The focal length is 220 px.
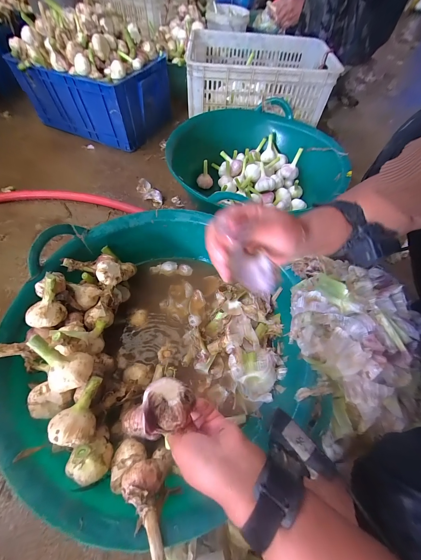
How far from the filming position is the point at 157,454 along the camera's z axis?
33.5cm

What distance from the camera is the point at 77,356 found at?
1.152 ft

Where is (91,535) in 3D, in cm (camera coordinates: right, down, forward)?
(-13.9, 29.9, 25.7)

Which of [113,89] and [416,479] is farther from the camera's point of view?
[113,89]

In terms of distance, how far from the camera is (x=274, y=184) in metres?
0.760

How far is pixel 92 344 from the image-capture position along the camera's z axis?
413 mm

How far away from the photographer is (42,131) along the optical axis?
3.260 ft

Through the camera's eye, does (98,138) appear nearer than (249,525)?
No

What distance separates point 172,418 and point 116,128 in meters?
1.078

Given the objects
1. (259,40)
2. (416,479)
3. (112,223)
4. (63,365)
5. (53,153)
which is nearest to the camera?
(416,479)

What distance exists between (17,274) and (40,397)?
46.2 centimetres

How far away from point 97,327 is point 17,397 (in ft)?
0.487

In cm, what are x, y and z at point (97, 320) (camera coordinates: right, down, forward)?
(-21.7, 7.8, 42.7)

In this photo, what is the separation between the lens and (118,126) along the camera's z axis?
909 mm

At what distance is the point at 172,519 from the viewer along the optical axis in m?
0.272

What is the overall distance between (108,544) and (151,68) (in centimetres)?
130.8

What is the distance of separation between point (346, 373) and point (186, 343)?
0.978 ft

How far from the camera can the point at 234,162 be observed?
814 mm

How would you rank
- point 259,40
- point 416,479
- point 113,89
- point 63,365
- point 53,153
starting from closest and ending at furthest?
point 416,479 → point 63,365 → point 113,89 → point 259,40 → point 53,153

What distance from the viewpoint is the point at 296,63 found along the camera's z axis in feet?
3.172

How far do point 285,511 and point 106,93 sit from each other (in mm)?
1149

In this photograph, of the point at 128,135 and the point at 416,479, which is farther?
the point at 128,135

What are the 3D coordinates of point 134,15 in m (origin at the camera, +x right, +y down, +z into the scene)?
(-0.445, -1.551, 1.322)
